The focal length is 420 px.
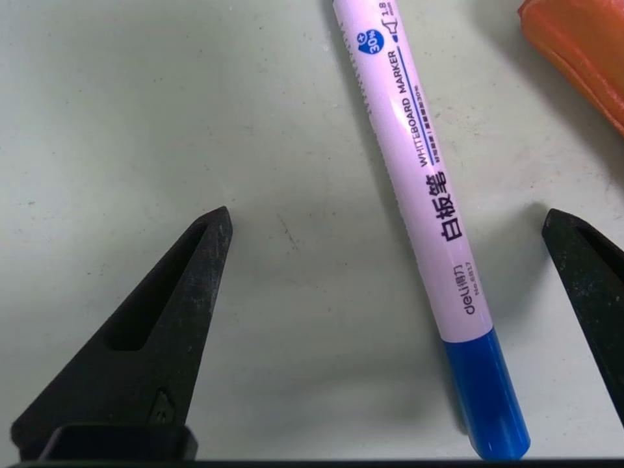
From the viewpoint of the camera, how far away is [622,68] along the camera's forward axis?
89 millimetres

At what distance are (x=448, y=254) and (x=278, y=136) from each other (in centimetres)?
6.1

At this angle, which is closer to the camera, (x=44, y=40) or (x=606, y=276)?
(x=606, y=276)

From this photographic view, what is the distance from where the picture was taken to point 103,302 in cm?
13.8

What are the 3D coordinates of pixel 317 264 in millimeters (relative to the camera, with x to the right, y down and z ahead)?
(2, 10, 130)

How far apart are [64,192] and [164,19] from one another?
0.06m

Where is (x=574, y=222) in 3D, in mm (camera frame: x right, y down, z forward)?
(68, -3, 102)

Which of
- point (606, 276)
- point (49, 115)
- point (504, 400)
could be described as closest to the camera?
point (606, 276)

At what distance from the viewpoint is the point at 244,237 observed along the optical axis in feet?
0.43

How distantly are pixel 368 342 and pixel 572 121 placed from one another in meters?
0.09

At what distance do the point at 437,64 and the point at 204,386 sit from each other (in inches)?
4.83

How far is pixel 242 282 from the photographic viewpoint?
133 mm

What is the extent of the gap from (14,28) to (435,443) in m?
0.18

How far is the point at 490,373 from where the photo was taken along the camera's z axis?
0.11 meters

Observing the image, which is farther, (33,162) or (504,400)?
(33,162)

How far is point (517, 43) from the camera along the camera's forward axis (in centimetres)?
11.7

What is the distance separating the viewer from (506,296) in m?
0.12

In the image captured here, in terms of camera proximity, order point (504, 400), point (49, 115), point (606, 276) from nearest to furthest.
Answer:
1. point (606, 276)
2. point (504, 400)
3. point (49, 115)

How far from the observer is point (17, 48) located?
0.438 feet

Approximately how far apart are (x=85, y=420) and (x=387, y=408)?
0.301ft

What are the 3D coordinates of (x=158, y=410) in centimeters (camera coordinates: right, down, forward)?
(-2.7, 3.1, 7.7)

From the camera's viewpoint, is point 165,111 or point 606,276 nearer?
point 606,276

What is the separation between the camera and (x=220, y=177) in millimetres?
130
